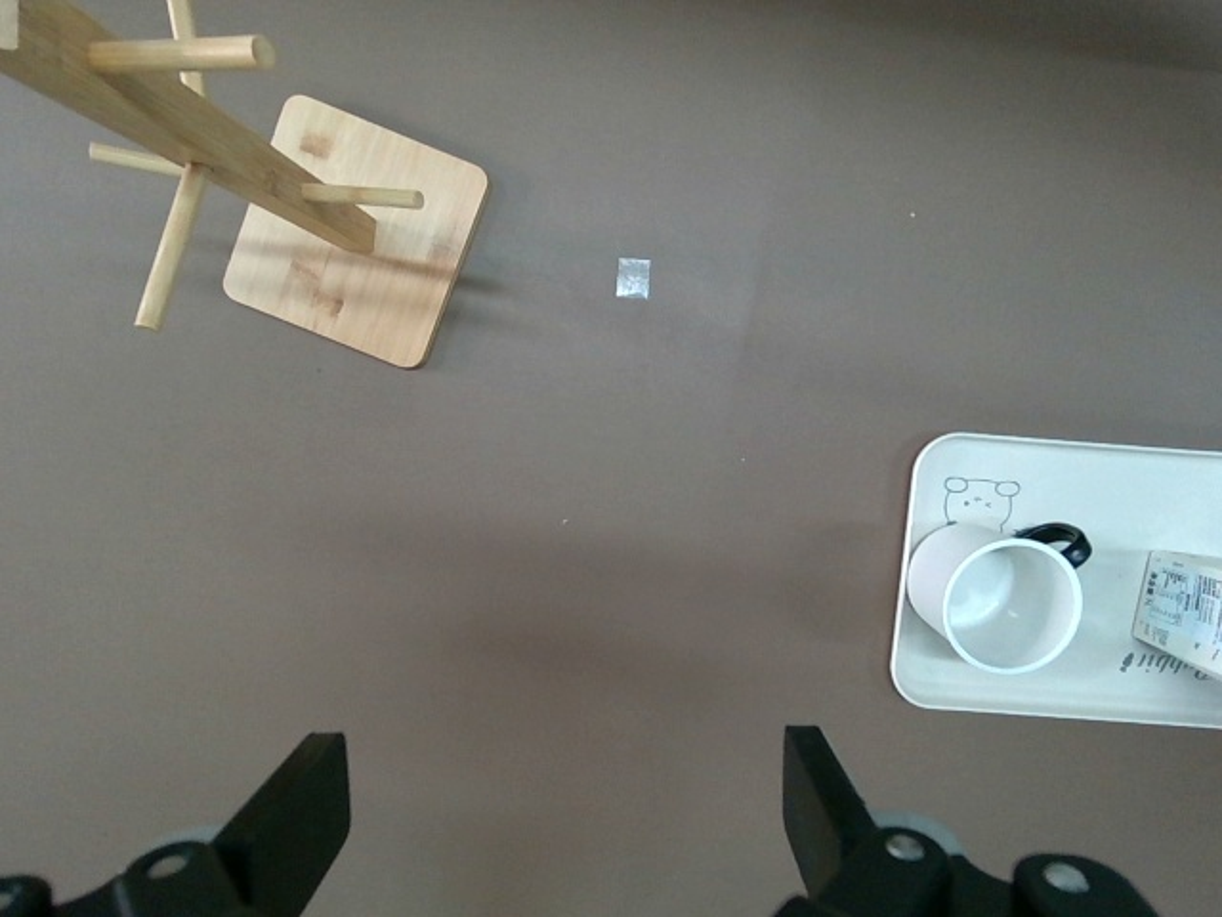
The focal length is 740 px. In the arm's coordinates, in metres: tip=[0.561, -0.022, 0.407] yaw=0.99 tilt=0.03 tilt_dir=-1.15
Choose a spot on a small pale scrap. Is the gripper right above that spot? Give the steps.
Small pale scrap: pixel (632, 277)
Spot straight below the gripper: (612, 487)
Offset right in the picture ≈ 0.019 m
Offset up in the picture ≈ 0.159 m
Picture right, in the arm's axes = (cos(yaw), sin(yaw)) = (cos(0.99), sin(0.99)) = (0.549, 0.836)
Picture up, in the arm's axes = (-sin(yaw), cos(yaw)) = (-0.836, 0.549)
Move = offset right × picture right + offset up × picture up = 0.019 × (0.549, 0.836) + 0.159 × (-0.836, 0.549) = (-0.122, 0.103) m
Target = tip + move = (0.561, -0.022) + (-0.122, 0.103) = (0.439, 0.081) m
Distance to move = √((-0.122)² + 0.103²) = 0.160 m
Lined up (within 0.02 m)? 0.160 ≥ 0.02, so no
